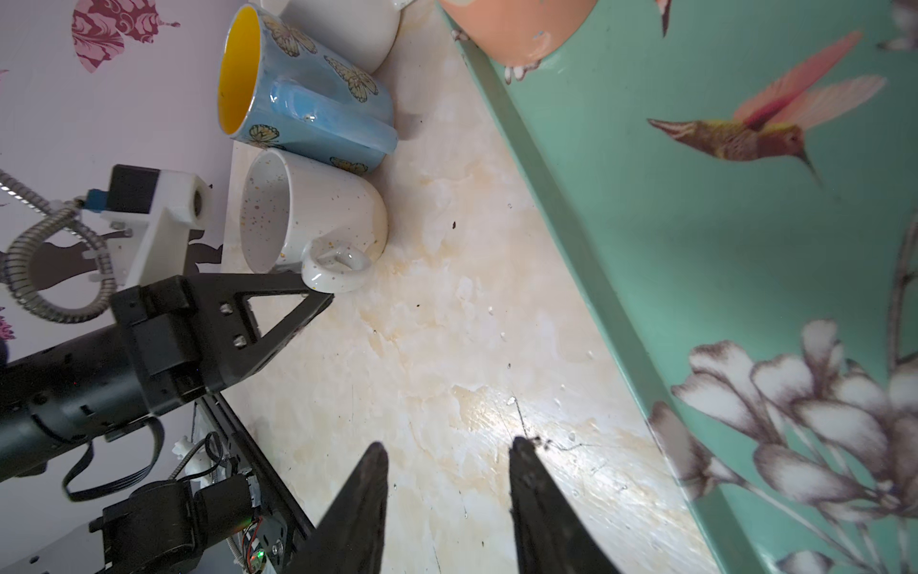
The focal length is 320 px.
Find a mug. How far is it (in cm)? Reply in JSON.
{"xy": [313, 226], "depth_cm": 21.8}
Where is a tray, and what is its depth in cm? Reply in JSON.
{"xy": [757, 258], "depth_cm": 13.7}
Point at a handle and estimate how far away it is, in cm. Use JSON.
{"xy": [298, 102], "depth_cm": 20.0}
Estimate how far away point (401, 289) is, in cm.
28.0
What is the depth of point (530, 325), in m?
0.205
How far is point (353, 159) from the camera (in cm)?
27.3
